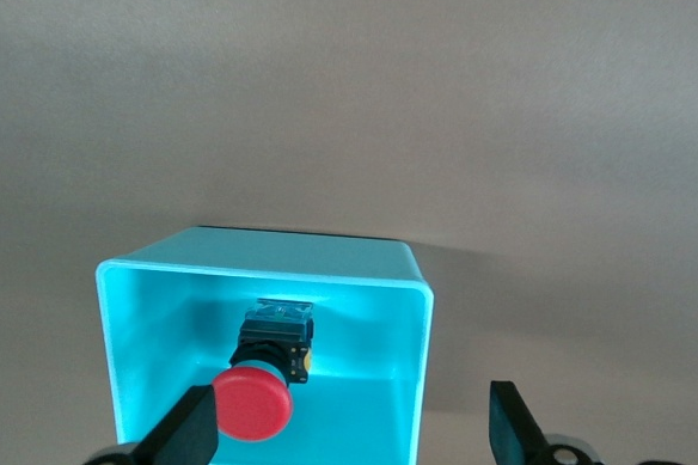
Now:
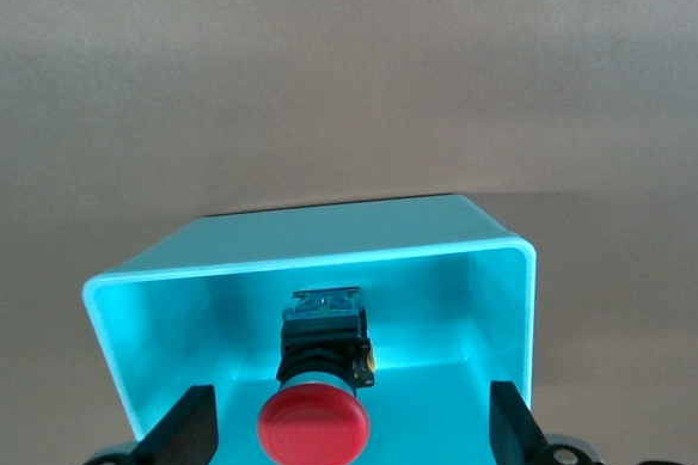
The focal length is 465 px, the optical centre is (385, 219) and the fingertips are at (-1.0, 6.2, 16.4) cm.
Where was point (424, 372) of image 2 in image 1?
[354, 383]
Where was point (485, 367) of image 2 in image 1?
[402, 387]
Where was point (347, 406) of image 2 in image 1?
[278, 390]
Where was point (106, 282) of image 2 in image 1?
[115, 266]
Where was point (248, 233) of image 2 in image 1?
[229, 245]
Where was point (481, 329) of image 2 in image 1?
[402, 355]
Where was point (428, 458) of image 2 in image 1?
[341, 449]
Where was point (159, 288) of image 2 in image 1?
[153, 278]
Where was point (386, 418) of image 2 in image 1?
[315, 413]
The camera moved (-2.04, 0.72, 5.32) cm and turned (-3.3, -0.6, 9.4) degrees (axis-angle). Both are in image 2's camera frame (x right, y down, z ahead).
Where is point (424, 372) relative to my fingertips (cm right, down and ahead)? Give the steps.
Match in image 1: (354, 383)
Lens distortion: small
Without the rotation = (354, 383) rotated by (3.3, 0.6, -9.4) degrees = (384, 356)
Shift in x = 384 - 424 = -40 px
Pixels from centre = 384 - 385 = -1 px
Depth = (focal length · move right - pixels from centre · move ahead) / shift = (465 · (-2.04) - (-1) · 5.32) / (-40) = (-948.6 - (-5.32)) / (-40) = -943.28 / (-40) = 23.6 cm
Right of the camera = (x - centre x) · depth / focal length = (424 - 385) · 23.6 / 465 = 2.0 cm
Down from the camera = (y - centre y) · depth / focal length = (372 - 219) · 23.6 / 465 = 7.8 cm
Offset = (right, down, depth) - fingertips = (2.0, 7.8, 23.6) - (-1.0, 6.2, 16.4) = (3.0, 1.6, 7.2) cm
Between the fingers? no
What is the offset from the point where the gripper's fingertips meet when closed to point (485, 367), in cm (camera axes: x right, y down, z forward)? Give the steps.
Match in image 1: (402, 387)
Lens distortion: small
Without the rotation = (402, 387) rotated by (3.3, 0.6, -9.4) degrees = (431, 352)
Shift in x = 431 - 485 = -54 px
Pixels from centre = 431 - 385 = 46 px
Depth = (focal length · move right - pixels from centre · move ahead) / shift = (465 · (-2.04) - 46 · 5.32) / (-54) = (-948.6 - 244.72) / (-54) = -1193.32 / (-54) = 22.1 cm
Right of the camera = (x - centre x) · depth / focal length = (485 - 385) · 22.1 / 465 = 4.8 cm
Down from the camera = (y - centre y) · depth / focal length = (367 - 219) · 22.1 / 465 = 7.0 cm
Offset = (right, down, depth) - fingertips = (4.8, 7.0, 22.1) - (-1.0, 6.2, 16.4) = (5.8, 0.8, 5.7) cm
Between the fingers? no
